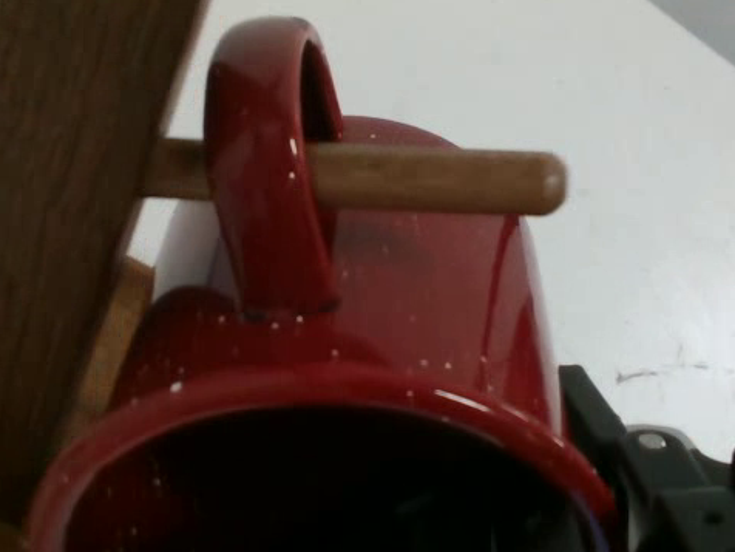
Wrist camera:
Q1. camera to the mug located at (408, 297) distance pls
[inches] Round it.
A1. Its depth is about 5 in.

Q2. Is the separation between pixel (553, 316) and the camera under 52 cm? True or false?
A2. true

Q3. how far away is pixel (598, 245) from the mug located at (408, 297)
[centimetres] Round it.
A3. Straight line: 28 cm.

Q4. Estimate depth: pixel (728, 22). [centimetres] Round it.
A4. It's about 88 cm away.

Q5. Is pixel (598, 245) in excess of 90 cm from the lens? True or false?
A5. false

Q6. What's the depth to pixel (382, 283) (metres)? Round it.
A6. Looks like 0.14 m.

